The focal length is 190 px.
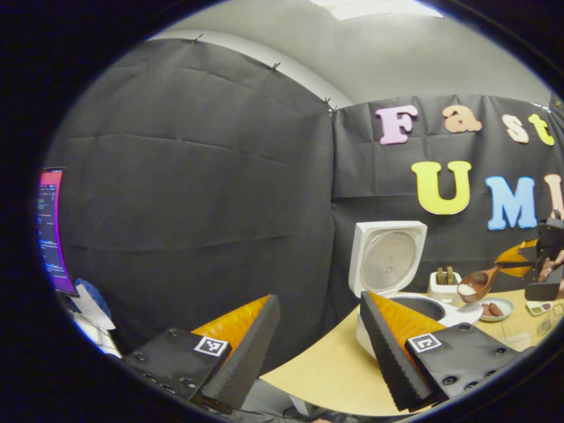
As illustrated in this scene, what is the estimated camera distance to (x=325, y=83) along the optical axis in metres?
2.151

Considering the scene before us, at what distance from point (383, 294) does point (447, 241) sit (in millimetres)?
555

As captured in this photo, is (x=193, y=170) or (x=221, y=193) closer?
(x=193, y=170)

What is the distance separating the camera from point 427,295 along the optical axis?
479 mm

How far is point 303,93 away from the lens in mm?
1100

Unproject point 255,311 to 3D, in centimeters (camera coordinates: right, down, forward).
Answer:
(-2.2, 8.0, 11.6)

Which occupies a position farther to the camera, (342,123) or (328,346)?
(342,123)

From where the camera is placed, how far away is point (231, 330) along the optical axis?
0.291ft

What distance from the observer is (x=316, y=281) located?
1058 millimetres

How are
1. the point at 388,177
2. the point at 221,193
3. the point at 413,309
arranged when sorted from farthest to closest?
the point at 388,177 → the point at 221,193 → the point at 413,309

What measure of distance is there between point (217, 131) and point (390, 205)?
97.0cm

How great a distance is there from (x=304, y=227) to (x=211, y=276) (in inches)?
22.85

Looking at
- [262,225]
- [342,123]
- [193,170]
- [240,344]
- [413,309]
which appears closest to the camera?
[240,344]

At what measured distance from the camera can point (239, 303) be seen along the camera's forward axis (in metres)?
0.715

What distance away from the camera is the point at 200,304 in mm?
591

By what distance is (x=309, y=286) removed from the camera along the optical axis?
39.92 inches

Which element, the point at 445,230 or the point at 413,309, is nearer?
the point at 413,309

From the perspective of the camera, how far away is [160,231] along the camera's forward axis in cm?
52.6

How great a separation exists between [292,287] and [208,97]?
44.19 inches

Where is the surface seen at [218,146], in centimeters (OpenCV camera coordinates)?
(-26.3, -28.9, 68.1)

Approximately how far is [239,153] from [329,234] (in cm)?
80.3

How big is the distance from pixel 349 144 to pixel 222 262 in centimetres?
116.0

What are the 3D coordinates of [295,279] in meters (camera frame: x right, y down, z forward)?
(0.064, 0.415, 0.950)
